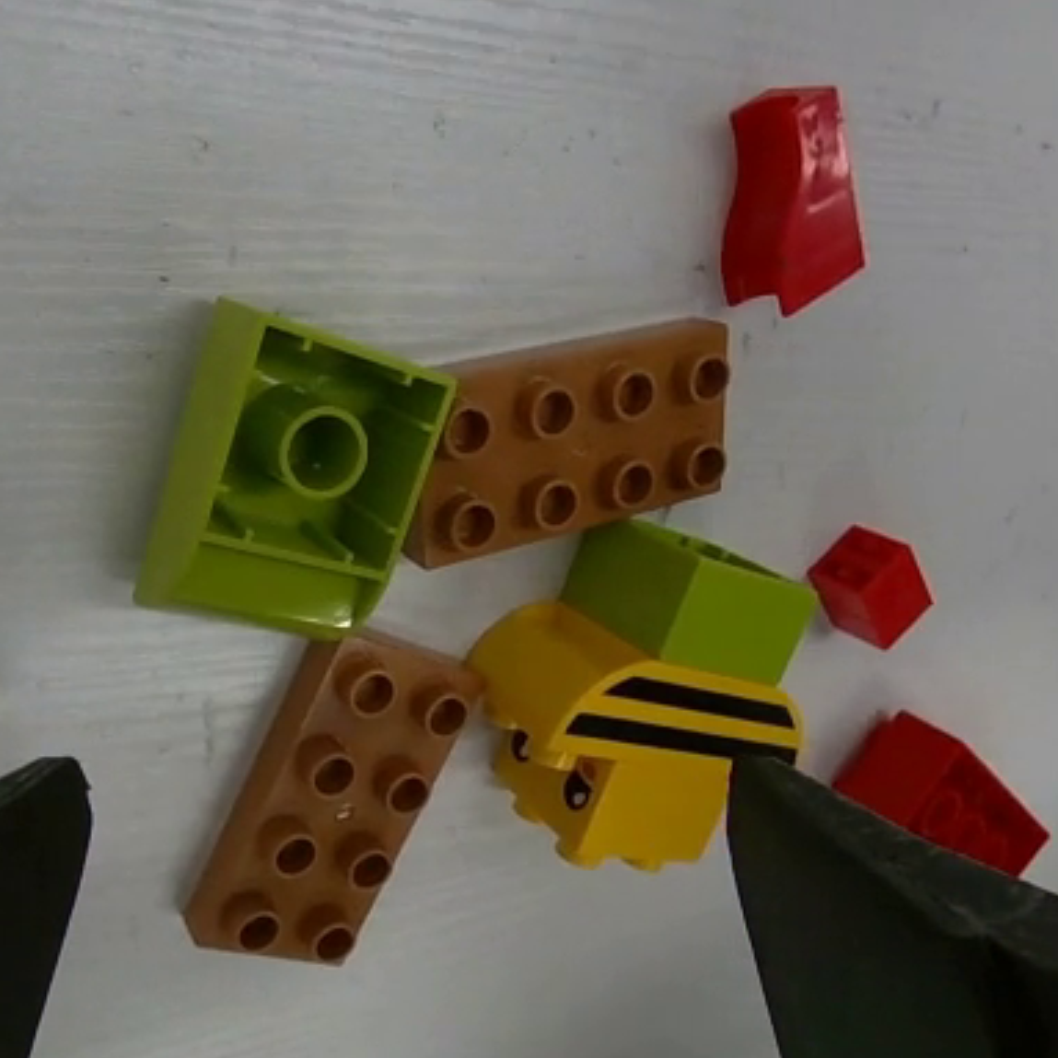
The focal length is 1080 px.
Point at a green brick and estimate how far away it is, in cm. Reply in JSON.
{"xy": [308, 435], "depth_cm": 15.6}
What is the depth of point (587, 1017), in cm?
26.5
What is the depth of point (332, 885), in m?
0.200
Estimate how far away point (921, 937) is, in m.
0.089
